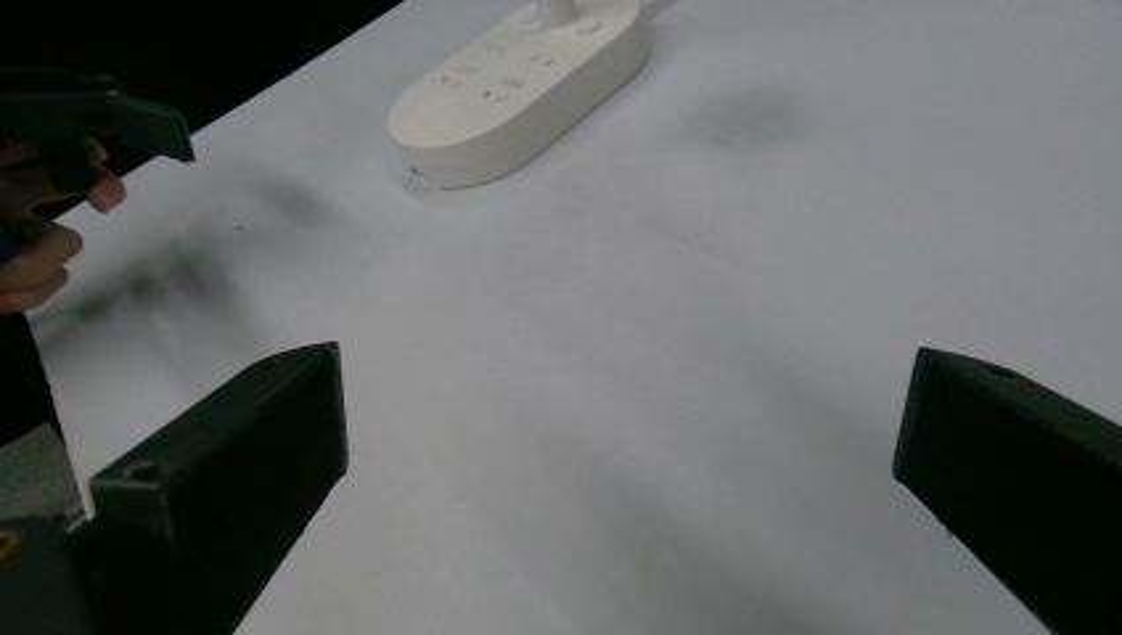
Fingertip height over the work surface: 0.090 m
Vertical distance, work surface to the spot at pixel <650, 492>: 0.000 m
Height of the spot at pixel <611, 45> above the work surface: 0.026 m
